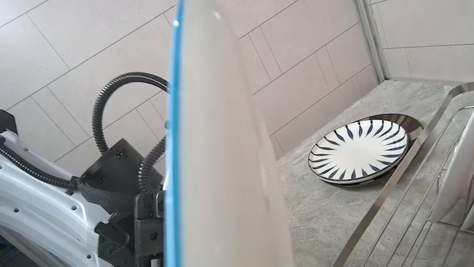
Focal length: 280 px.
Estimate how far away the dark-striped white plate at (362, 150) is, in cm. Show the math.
Real span ~ 19.9 cm
Edges: (310, 168), (408, 135)
Span in the image = sqrt((408 - 310)**2 + (168 - 135)**2) = 103 px
Distance = focal length * real span / span in the image = 280 * 19.9 / 103 = 54.1 cm
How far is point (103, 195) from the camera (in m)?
0.304
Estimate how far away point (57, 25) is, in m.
0.592
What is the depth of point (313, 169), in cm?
57.9
